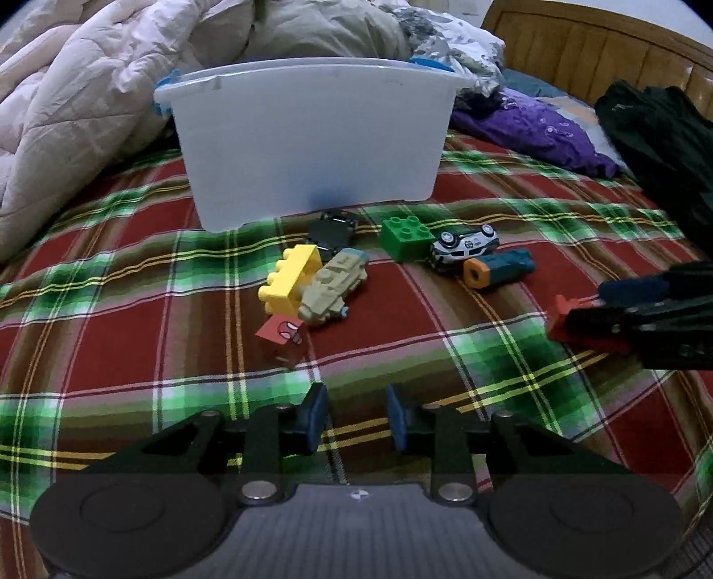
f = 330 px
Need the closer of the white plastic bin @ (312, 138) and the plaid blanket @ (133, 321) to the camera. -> The plaid blanket.
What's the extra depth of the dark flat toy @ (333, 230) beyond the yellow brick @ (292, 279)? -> It's 5.2 centimetres deeper.
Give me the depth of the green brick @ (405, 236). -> The green brick @ (405, 236) sits about 22.8 centimetres away.
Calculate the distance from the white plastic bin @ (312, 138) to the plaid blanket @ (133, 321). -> approx 19.0 centimetres
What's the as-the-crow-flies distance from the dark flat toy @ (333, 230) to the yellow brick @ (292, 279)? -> I get 7.0 centimetres.
